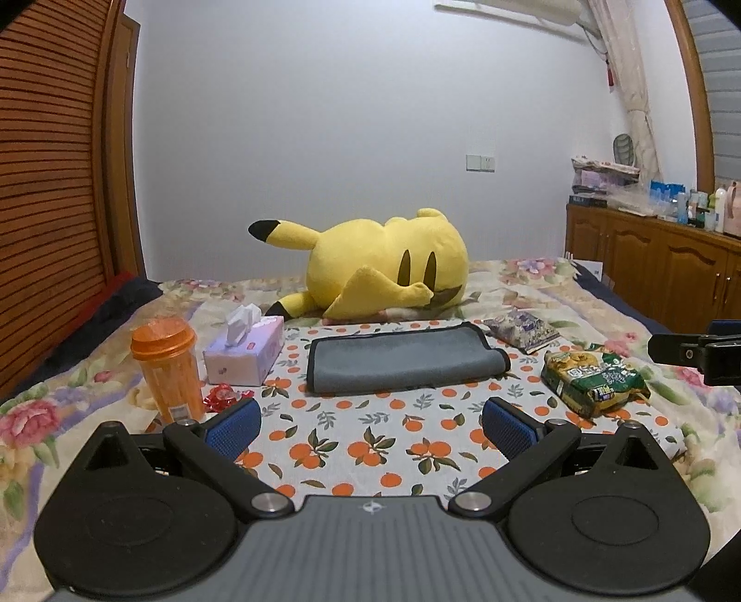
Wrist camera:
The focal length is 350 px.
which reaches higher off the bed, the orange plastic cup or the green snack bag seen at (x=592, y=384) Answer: It's the orange plastic cup.
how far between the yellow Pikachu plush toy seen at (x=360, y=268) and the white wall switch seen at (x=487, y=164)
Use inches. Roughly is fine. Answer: 56 inches or so.
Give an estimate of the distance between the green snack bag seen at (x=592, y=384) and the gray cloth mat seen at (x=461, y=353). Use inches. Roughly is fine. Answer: Roughly 8 inches.
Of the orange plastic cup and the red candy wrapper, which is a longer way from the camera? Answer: The red candy wrapper is further.
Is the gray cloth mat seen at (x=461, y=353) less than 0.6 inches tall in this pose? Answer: No.
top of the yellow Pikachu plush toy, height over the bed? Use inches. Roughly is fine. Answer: Its top is 8 inches up.
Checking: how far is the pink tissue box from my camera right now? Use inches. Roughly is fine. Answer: I'd estimate 19 inches.
